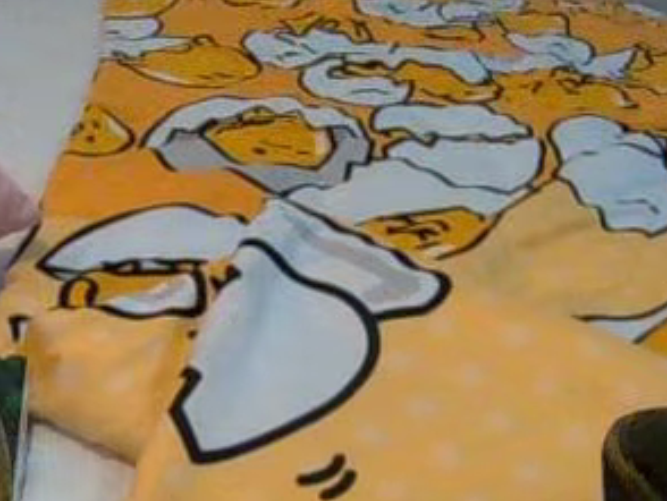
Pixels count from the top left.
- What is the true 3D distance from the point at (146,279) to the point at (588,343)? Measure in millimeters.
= 243
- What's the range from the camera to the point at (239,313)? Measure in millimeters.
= 404
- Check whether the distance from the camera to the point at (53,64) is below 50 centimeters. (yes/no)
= no
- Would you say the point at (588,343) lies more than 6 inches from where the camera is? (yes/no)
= yes
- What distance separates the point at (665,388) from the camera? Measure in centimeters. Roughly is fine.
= 38
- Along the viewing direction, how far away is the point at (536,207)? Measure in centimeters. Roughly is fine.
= 65
